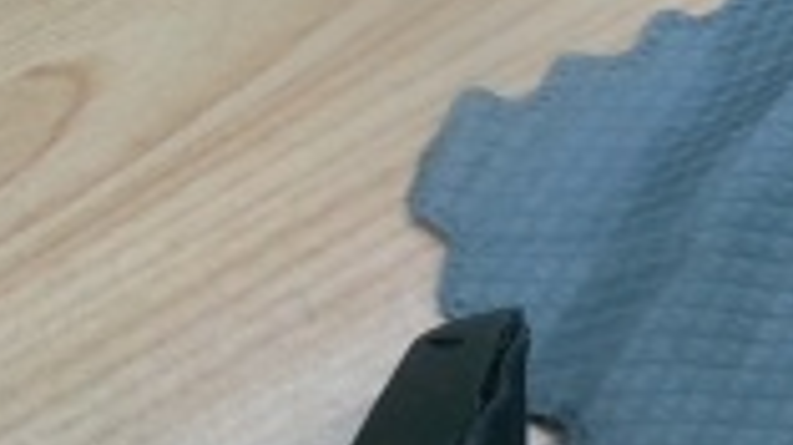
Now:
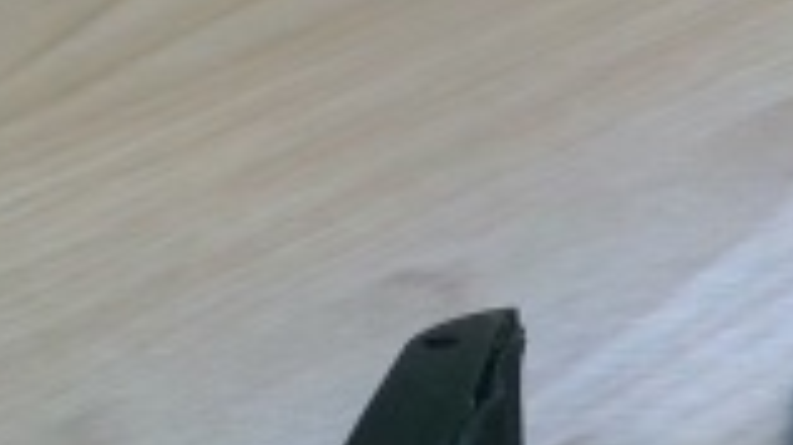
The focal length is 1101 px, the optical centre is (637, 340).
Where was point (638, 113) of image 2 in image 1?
out of view
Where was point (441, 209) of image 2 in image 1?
[75, 16]
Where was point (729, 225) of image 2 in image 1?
[333, 1]
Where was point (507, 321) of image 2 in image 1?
on the gripper
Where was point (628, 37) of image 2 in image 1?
out of view
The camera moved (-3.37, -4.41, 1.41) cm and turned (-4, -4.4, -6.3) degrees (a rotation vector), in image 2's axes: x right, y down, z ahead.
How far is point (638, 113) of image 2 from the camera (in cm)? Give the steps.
In image 1: out of view, so can't triangulate
Depth ~ 13.3 cm
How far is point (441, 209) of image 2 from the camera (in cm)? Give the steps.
In image 1: (75, 16)
Lens distortion: small
Corrected for the turn = (75, 16) rotated by (4, 4.4, 6.3) degrees = (207, -112)
Disparity in y = -112 - 209 = -321 px
Pixels from centre = -112 - 340 = -452 px
Depth = (focal length * move down - pixels from centre * move ahead) / disparity = (1101 * (-4.41) - (-452) * 1.41) / (-321) = (-4855.41 - (-637.32)) / (-321) = -4218.09 / (-321) = 13.1 cm
